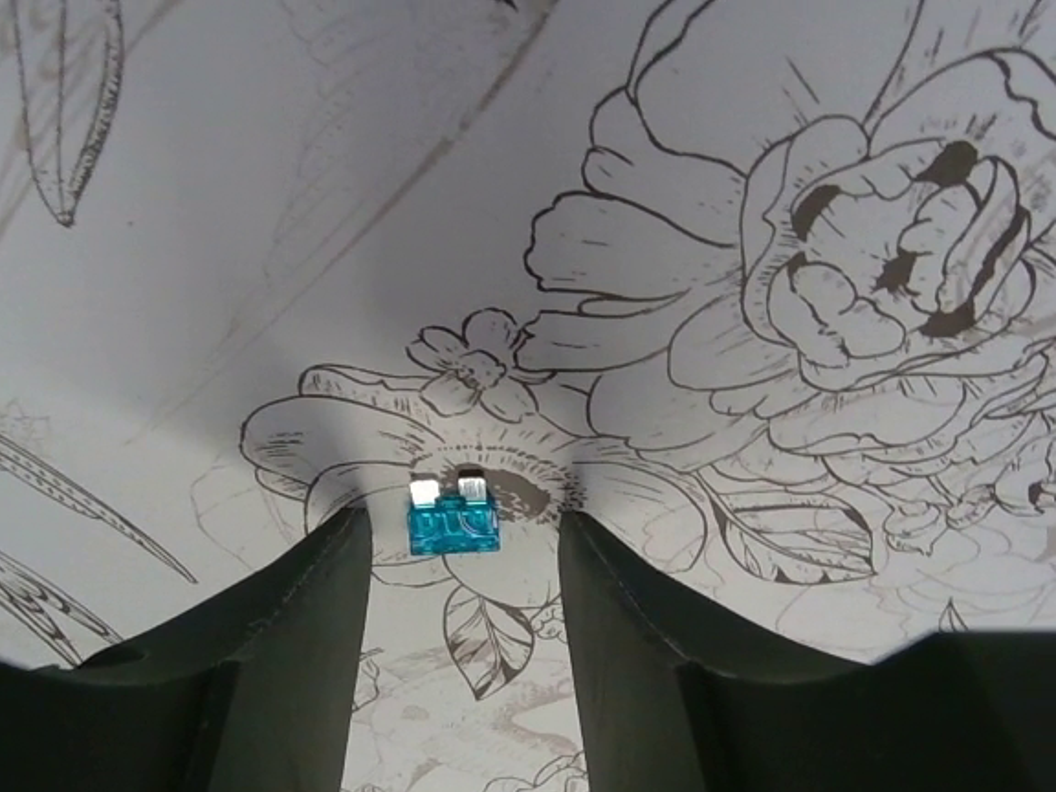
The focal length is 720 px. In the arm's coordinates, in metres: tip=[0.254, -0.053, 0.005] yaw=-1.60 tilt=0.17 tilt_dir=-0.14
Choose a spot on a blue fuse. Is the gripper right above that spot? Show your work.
Blue fuse: pixel (446, 521)
Spot straight below the gripper: (440, 523)
Offset right in the image ~ 0.001 m
Offset up in the image ~ 0.003 m
Image right, in the arm's axes = (cos(yaw), sin(yaw)) = (cos(-1.60), sin(-1.60)) = (-0.029, -1.000)
Image up, in the arm's axes = (-sin(yaw), cos(yaw)) = (1.000, -0.029)
Move = offset right * image right + offset up * image up = 0.001 * (-0.029, -1.000) + 0.003 * (1.000, -0.029) = (0.003, -0.001) m
Target = tip + move = (0.254, -0.053) + (0.003, -0.001) = (0.257, -0.054) m
Distance to move = sqrt(0.003**2 + (-0.001)**2) = 0.003 m
Lined up (within 0.02 m)? 0.003 < 0.02, so yes
